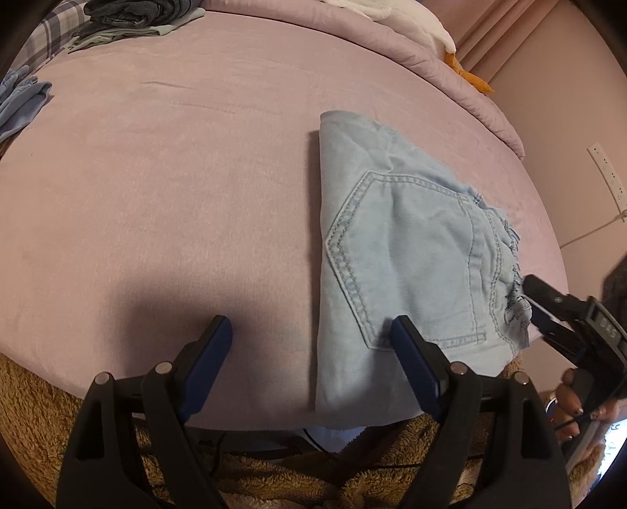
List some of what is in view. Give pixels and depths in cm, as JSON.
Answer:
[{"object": "lilac velvety bedspread", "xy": [176, 176], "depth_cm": 12.6}, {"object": "gathered elastic waistband", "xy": [412, 250], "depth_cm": 12.8}]

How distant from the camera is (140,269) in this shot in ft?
0.328

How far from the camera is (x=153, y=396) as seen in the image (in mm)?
52

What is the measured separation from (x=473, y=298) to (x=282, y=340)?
0.434 feet

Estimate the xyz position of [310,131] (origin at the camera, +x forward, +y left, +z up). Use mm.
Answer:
(191, 2, 109)

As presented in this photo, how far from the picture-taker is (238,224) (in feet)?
0.430

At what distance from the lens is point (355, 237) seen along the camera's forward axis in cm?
12.1

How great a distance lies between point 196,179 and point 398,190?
0.124 metres

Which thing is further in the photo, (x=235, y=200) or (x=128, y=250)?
(x=235, y=200)

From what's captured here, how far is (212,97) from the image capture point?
17.1cm

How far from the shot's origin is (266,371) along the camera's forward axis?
0.106 m

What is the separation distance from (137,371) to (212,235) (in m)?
0.083

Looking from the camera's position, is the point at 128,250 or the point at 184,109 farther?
the point at 184,109

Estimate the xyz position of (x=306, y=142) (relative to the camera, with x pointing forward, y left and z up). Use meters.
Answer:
(0.182, 0.005, 0.093)

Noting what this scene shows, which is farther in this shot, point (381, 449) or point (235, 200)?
point (381, 449)

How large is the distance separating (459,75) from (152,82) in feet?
2.907

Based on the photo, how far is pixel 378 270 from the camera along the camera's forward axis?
0.121m

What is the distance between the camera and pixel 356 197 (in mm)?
128
